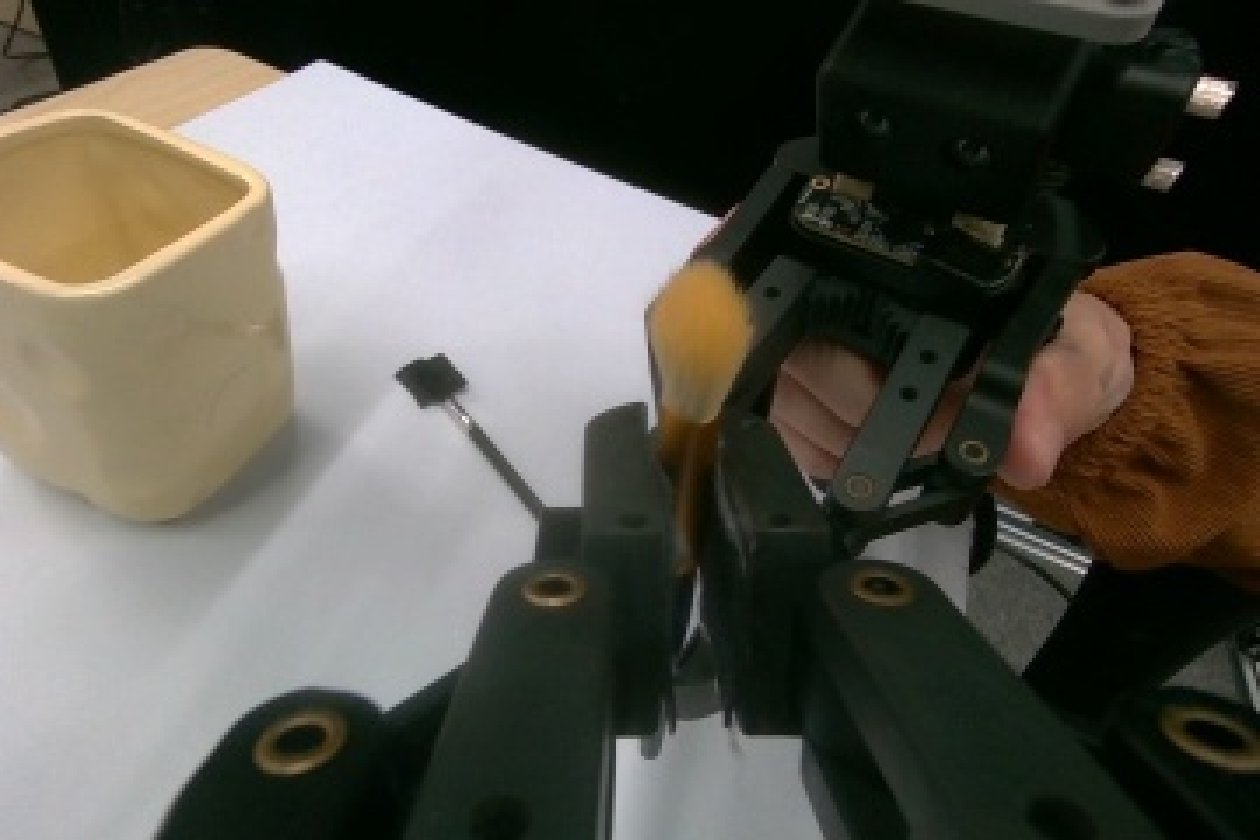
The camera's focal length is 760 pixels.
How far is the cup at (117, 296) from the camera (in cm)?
24.2
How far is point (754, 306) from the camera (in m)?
0.16
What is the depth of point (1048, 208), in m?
0.16
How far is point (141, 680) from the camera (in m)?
0.24
